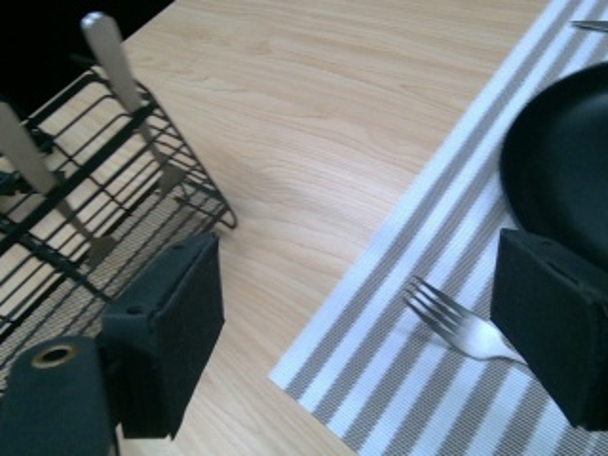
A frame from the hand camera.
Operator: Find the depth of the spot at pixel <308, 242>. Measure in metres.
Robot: 0.308
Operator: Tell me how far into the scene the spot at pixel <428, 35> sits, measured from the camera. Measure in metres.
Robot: 0.403
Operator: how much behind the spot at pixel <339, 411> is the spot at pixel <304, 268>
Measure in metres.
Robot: 0.060
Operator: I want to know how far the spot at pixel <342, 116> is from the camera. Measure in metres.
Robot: 0.373
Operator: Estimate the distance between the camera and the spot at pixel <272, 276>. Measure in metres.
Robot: 0.301
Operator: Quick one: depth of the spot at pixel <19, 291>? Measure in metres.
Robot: 0.366
